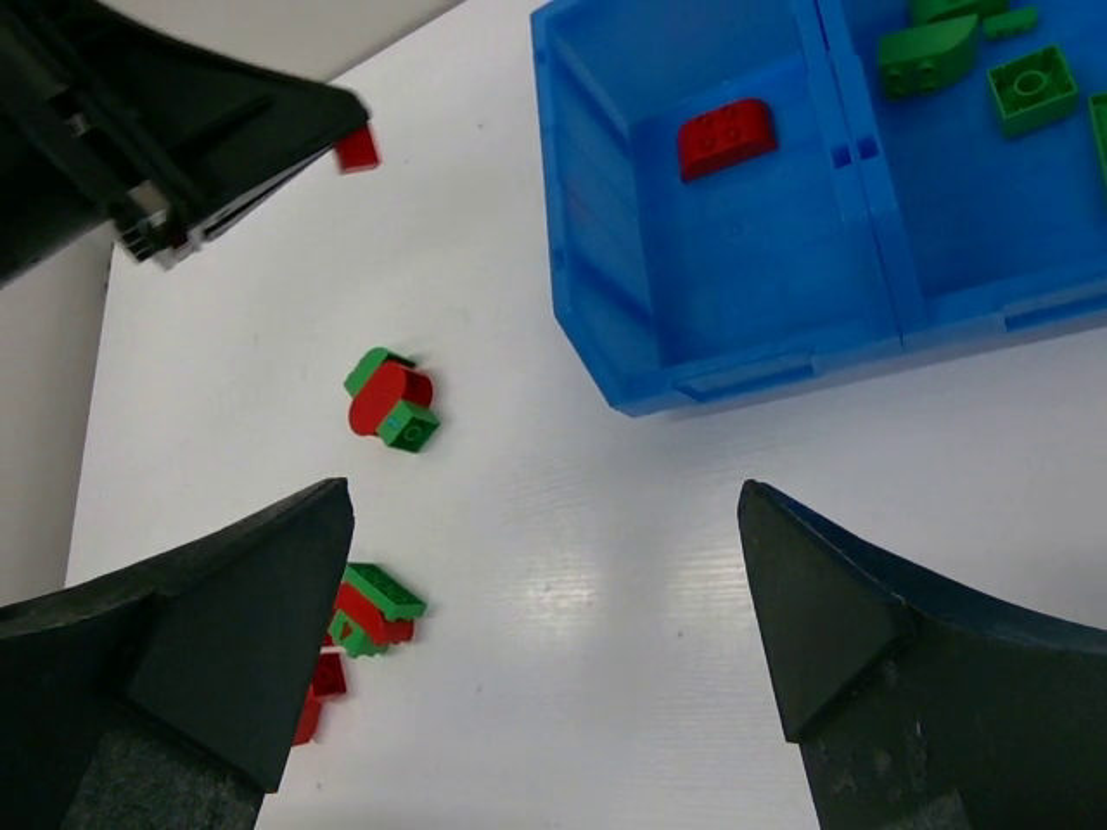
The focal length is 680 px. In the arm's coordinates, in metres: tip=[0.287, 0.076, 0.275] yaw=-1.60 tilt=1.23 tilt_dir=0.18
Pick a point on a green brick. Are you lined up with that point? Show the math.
Green brick: pixel (1035, 94)
Spot straight below the gripper: (809, 569)
Error right in the picture ≈ 0.139 m
Error up in the picture ≈ 0.225 m
Picture right, in the arm's axes = (cos(yaw), sin(yaw)) = (cos(-1.60), sin(-1.60)) = (-0.029, -1.000)
Picture up, in the arm's axes = (-sin(yaw), cos(yaw)) = (1.000, -0.029)
Move = error right * picture right + error up * picture up = 0.139 * (-0.029, -1.000) + 0.225 * (1.000, -0.029) = (0.221, -0.146) m
New position = tip + move = (0.287, 0.076) + (0.221, -0.146) = (0.508, -0.070) m
Length of the move = sqrt(0.221^2 + (-0.146)^2) = 0.265 m
Lined up (within 0.02 m)? 0.265 >= 0.02, so no
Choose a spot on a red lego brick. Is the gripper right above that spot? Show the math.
Red lego brick: pixel (732, 134)
Spot straight below the gripper: (809, 569)
Error right in the picture ≈ -0.013 m
Error up in the picture ≈ 0.263 m
Picture right, in the arm's axes = (cos(yaw), sin(yaw)) = (cos(-1.60), sin(-1.60)) = (-0.029, -1.000)
Picture up, in the arm's axes = (-sin(yaw), cos(yaw)) = (1.000, -0.029)
Move = error right * picture right + error up * picture up = -0.013 * (-0.029, -1.000) + 0.263 * (1.000, -0.029) = (0.263, 0.005) m
New position = tip + move = (0.287, 0.076) + (0.263, 0.005) = (0.550, 0.081) m
Length of the move = sqrt(0.263^2 + 0.005^2) = 0.263 m
Lined up (within 0.02 m)? 0.263 >= 0.02, so no
